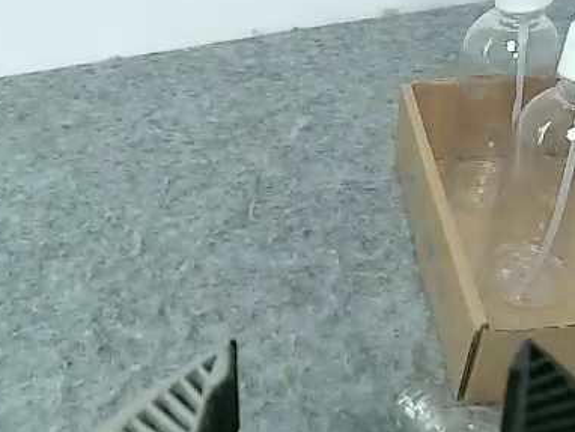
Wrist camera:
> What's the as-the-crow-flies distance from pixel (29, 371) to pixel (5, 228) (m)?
0.095 m
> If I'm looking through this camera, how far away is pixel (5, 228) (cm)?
35.1 cm
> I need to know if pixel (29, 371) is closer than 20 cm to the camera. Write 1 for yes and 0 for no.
0
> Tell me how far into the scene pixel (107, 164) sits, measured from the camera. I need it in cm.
38.5 cm
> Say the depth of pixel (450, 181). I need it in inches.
13.9 in
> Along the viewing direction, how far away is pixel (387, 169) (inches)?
14.5 in
